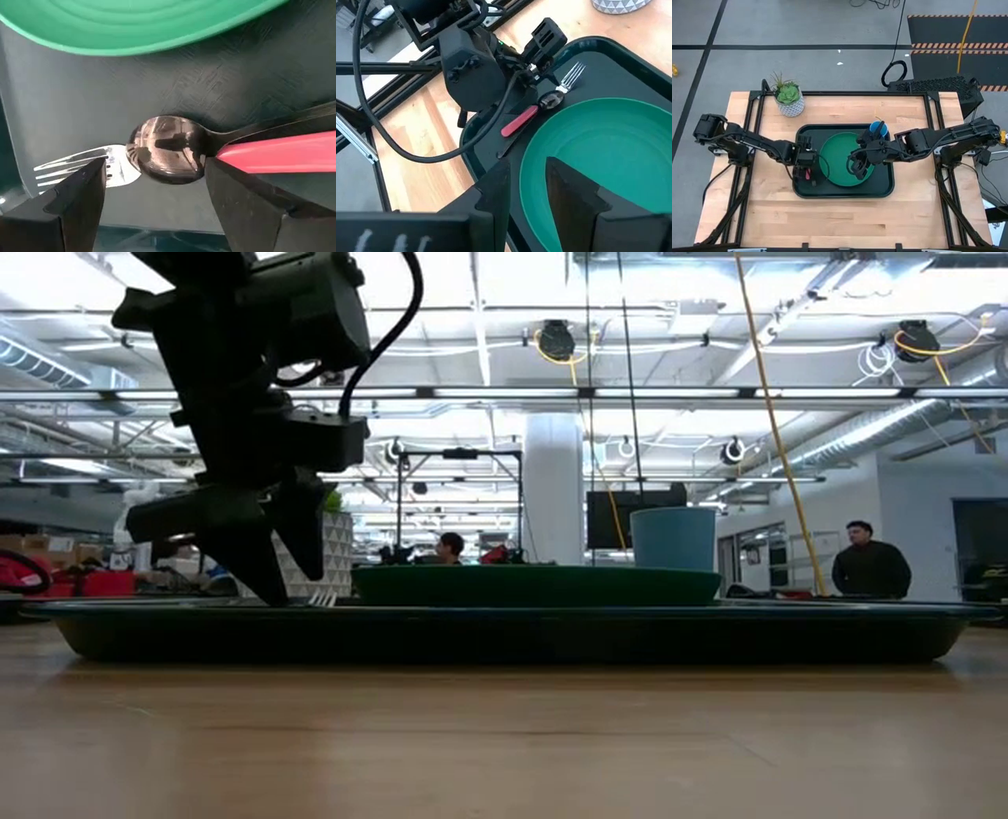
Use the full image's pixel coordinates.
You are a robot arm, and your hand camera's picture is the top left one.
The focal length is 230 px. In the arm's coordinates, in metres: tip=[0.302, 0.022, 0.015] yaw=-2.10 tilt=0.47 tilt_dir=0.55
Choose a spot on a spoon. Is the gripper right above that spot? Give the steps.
Spoon: at (168, 148)
Where the gripper would land: (166, 162)
Error right in the picture ≈ 0.000 m
Error up in the picture ≈ 0.008 m
Picture right, in the arm's axes = (cos(yaw), sin(yaw)) = (cos(-2.10), sin(-2.10)) = (-0.505, -0.863)
Picture up, in the arm's axes = (-sin(yaw), cos(yaw)) = (0.863, -0.505)
Move = error right × picture right + error up × picture up = 0.000 × (-0.505, -0.863) + 0.008 × (0.863, -0.505) = (0.007, -0.004) m
New position = tip + move = (0.302, 0.022) + (0.007, -0.004) = (0.309, 0.018) m
Length of the move = √(0.007² + (-0.004)²) = 0.008 m
Lined up (within 0.02 m)? 0.008 < 0.02, so yes
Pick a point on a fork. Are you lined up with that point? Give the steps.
Fork: at (296, 150)
Where the gripper would land: (166, 162)
Error right in the picture ≈ 0.057 m
Error up in the picture ≈ 0.011 m
Picture right, in the arm's axes = (cos(yaw), sin(yaw)) = (cos(-2.10), sin(-2.10)) = (-0.505, -0.863)
Picture up, in the arm's axes = (-sin(yaw), cos(yaw)) = (0.863, -0.505)
Move = error right × picture right + error up × picture up = 0.057 × (-0.505, -0.863) + 0.011 × (0.863, -0.505) = (-0.019, -0.055) m
New position = tip + move = (0.302, 0.022) + (-0.019, -0.055) = (0.283, -0.033) m
Length of the move = √((-0.019)² + (-0.055)²) = 0.058 m
Lined up (within 0.02 m)? 0.058 ≥ 0.02, so no
